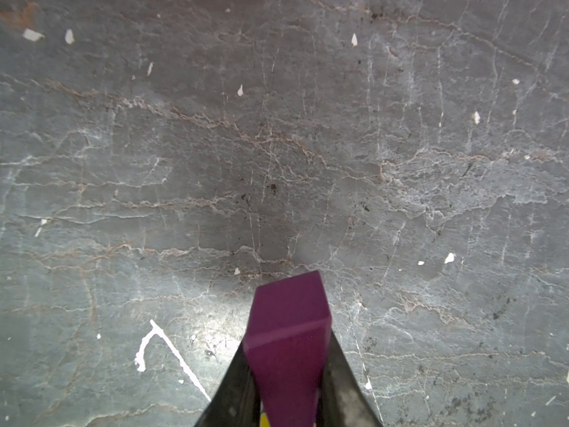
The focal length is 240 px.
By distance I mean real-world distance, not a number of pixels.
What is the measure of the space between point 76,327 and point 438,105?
0.198 metres

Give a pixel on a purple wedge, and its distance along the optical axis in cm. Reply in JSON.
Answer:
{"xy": [288, 332], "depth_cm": 6.3}

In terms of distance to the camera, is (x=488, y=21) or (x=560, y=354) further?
(x=560, y=354)

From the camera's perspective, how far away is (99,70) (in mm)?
100

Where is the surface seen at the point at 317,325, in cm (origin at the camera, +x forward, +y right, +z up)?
(6.2, 0.8, -2.7)

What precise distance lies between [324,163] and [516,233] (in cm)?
11.3

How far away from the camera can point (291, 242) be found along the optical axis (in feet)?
0.384

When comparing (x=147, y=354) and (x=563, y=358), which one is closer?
(x=147, y=354)

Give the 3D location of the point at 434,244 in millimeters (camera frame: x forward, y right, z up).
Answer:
(124, 78, -15)

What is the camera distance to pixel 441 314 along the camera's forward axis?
0.423ft

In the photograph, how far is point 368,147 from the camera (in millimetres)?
114

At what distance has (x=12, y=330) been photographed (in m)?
0.111

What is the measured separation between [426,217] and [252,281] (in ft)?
0.307

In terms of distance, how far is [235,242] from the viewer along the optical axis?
115 millimetres

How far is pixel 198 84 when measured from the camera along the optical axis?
10.4 centimetres

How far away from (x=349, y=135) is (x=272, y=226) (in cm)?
5.5

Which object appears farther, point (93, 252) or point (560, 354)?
point (560, 354)

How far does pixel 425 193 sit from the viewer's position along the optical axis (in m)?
0.120
